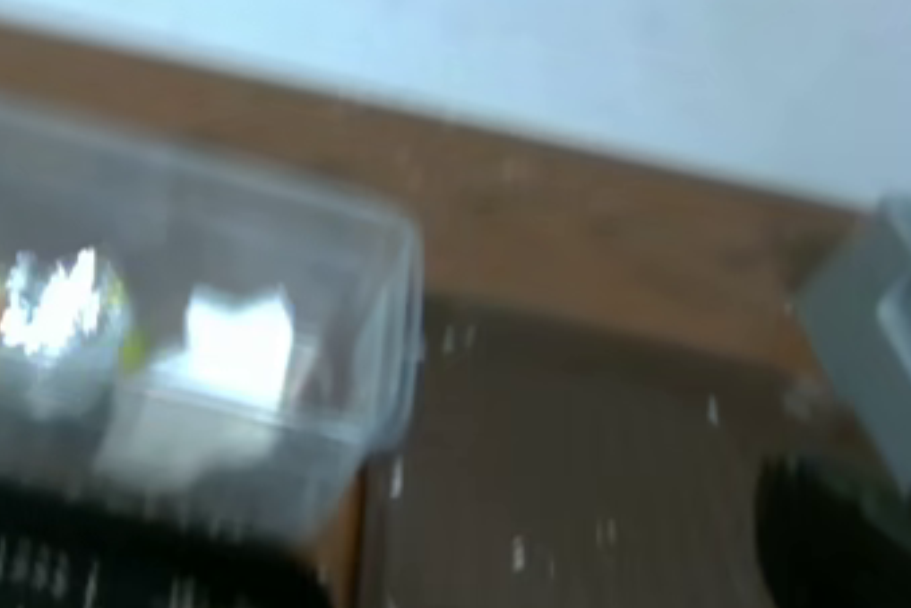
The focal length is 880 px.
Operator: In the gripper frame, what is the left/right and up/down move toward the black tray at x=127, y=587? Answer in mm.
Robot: Left: 87 millimetres, down: 226 millimetres.
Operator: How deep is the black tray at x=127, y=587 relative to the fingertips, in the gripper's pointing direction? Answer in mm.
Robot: Roughly 172 millimetres.
